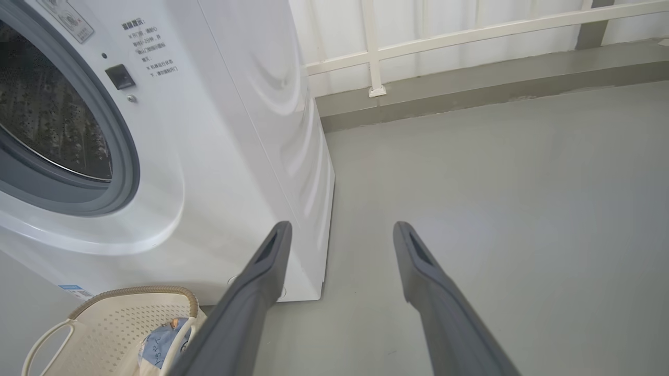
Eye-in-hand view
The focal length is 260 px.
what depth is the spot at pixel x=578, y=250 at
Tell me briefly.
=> From where the picture was taken, the spot at pixel x=578, y=250 is about 0.43 m away.
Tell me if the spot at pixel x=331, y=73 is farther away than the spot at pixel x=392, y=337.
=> Yes
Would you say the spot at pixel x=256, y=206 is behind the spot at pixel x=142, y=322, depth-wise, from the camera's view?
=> No
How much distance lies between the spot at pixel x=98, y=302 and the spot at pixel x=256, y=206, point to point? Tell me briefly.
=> Going straight from the spot at pixel x=98, y=302 to the spot at pixel x=256, y=206 covers 0.42 m.
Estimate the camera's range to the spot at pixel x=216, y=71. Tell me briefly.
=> Seen from the camera, the spot at pixel x=216, y=71 lies at a depth of 0.24 m.
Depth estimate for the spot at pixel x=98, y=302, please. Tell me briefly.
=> The range from the camera to the spot at pixel x=98, y=302 is 0.46 m.
